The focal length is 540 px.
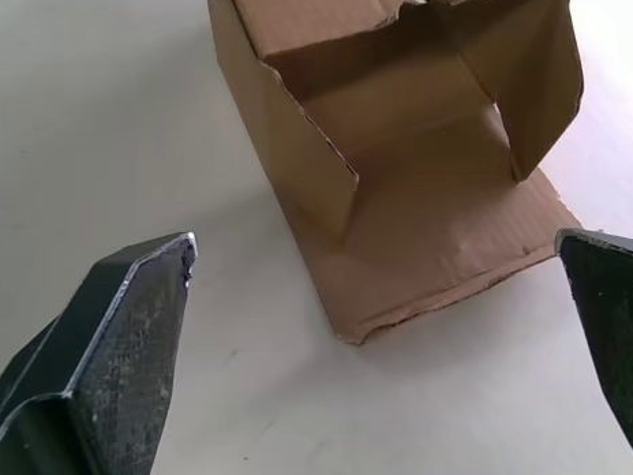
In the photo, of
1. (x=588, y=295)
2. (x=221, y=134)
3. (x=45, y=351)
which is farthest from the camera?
(x=221, y=134)

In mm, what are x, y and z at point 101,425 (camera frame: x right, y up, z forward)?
(-26, -22, 64)

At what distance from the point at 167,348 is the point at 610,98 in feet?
0.73

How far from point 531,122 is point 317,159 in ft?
0.28

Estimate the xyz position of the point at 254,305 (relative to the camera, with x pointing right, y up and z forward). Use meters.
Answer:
(-0.021, -0.023, 0.184)

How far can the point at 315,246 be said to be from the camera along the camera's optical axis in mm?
192

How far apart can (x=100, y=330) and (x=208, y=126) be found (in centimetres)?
16.2

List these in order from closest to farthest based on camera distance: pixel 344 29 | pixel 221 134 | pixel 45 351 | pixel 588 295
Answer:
pixel 45 351, pixel 588 295, pixel 344 29, pixel 221 134

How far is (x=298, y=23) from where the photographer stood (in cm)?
15.4

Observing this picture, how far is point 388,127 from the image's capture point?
0.22 m

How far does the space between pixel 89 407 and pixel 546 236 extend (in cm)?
17.5

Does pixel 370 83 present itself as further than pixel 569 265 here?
Yes

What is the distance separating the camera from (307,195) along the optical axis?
0.19m

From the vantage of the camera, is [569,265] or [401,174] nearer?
[569,265]

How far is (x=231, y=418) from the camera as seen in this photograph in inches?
6.57

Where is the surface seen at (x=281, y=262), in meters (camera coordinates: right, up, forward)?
(-0.012, -0.009, 0.191)

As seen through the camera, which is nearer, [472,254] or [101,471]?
[101,471]

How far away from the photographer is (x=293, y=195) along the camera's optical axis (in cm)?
19.6

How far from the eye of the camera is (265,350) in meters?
0.18

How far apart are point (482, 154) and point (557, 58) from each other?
0.161 feet

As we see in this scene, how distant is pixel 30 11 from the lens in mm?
241

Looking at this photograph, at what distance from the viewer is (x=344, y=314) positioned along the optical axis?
0.18 metres
